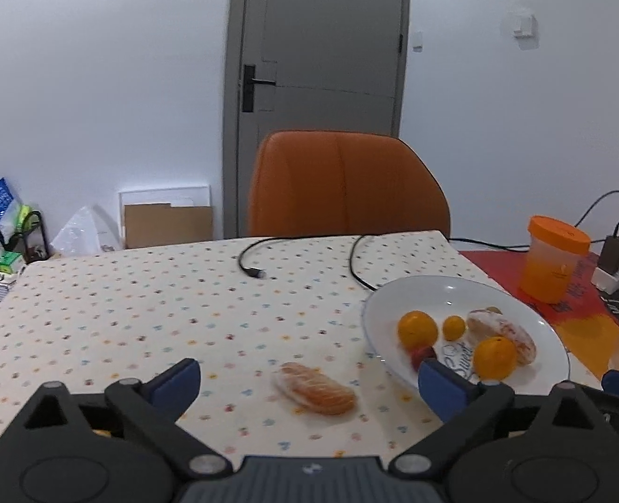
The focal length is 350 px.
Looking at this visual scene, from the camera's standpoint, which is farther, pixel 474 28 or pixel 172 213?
pixel 172 213

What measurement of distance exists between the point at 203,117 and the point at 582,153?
1.505 metres

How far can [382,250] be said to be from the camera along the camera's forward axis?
518 mm

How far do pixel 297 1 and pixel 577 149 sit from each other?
53.21 inches

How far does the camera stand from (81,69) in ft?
4.040

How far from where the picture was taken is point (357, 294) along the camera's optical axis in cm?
40.7

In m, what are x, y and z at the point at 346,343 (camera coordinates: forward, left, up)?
(0.320, -0.035, -0.086)

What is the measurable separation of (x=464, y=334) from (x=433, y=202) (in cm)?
48.0

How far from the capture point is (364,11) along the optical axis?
1439mm

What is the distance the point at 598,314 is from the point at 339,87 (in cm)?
151.0

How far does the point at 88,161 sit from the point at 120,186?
0.221 metres

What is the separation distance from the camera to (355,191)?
29.43 inches

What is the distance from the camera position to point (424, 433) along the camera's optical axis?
227 mm

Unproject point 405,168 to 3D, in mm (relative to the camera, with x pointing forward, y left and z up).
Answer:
(758, -216, 189)

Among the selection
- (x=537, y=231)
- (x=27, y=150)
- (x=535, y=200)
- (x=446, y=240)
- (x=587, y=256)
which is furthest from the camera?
(x=27, y=150)

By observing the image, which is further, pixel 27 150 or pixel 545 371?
pixel 27 150

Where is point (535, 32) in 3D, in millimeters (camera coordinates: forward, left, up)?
(769, -699, 710)

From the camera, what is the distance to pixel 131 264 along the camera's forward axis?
1.452 feet

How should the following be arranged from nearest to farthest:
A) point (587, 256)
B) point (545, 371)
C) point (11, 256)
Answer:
point (545, 371), point (587, 256), point (11, 256)

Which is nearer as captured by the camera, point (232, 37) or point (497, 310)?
point (497, 310)

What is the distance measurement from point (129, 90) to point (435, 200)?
142.1 centimetres

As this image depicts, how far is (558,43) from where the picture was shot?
0.696m

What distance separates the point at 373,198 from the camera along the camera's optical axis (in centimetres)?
75.6
